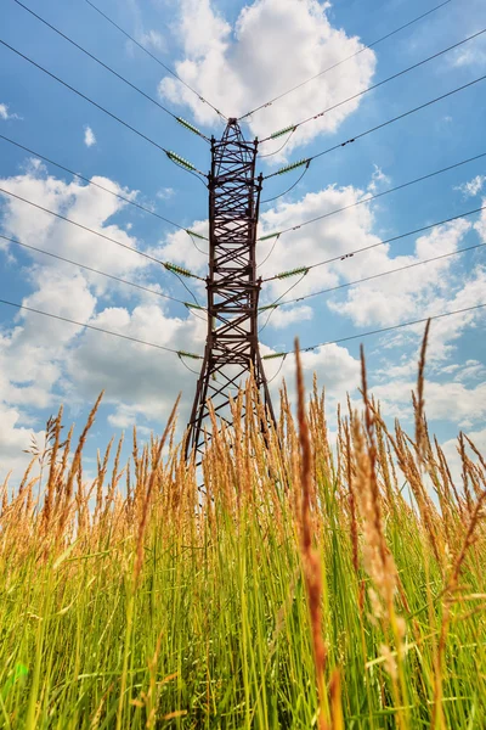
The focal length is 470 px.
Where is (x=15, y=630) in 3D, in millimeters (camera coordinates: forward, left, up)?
(1769, 865, -1008)

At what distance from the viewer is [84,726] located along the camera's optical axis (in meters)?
1.34

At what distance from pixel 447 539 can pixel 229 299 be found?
1054 cm

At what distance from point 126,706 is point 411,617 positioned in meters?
0.91

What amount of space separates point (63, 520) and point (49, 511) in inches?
6.6

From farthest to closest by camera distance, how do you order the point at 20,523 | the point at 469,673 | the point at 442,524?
1. the point at 20,523
2. the point at 442,524
3. the point at 469,673

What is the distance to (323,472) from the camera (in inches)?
73.8

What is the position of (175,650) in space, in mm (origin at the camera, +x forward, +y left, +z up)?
(1721, 249, -1052)

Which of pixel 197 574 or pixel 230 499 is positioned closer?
pixel 230 499

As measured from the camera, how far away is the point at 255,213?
496 inches

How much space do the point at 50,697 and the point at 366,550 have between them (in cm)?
169

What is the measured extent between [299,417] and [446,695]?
4.76ft

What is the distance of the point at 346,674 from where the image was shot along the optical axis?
1.39m

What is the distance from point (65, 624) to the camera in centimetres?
213

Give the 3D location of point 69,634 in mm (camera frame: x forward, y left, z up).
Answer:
(1985, 738, -1147)

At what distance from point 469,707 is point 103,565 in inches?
67.5

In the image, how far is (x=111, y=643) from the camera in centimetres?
188

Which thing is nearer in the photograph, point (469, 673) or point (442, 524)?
point (469, 673)

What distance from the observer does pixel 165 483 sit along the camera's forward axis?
2.06 metres

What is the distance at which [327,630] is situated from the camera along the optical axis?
144cm

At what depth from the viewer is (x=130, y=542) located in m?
2.33

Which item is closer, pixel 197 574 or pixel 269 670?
pixel 269 670

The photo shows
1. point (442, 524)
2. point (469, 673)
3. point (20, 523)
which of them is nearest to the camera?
point (469, 673)
